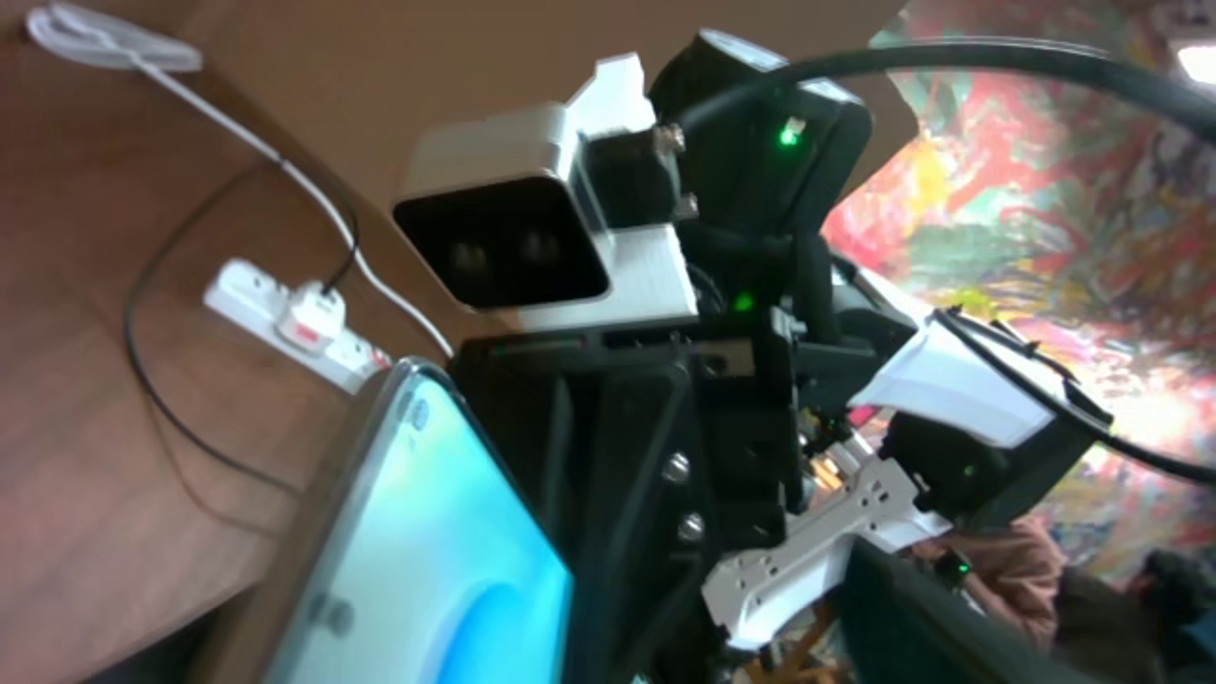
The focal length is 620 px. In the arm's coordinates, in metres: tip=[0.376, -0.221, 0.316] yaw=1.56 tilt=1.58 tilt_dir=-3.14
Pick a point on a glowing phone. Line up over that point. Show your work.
Glowing phone: at (428, 551)
Where the gripper would land: (508, 629)
Error right in the picture ≈ -0.023 m
Error up in the picture ≈ -0.007 m, after correcting for the viewing angle (in raw pixels, the point is above the landing spot)
Picture right, in the arm's axes = (cos(yaw), sin(yaw)) = (cos(1.56), sin(1.56)) = (0.011, 1.000)
Picture up, in the arm's axes = (-sin(yaw), cos(yaw)) = (-1.000, 0.011)
Move = error right × picture right + error up × picture up = -0.023 × (0.011, 1.000) + (-0.007) × (-1.000, 0.011) = (0.007, -0.023) m
Goal = tip + move = (0.376, -0.221) + (0.007, -0.023) = (0.383, -0.244) m
Length of the move = √(0.007² + (-0.023)²) = 0.024 m
Lined up already (within 0.02 m)? 0.024 ≥ 0.02, so no
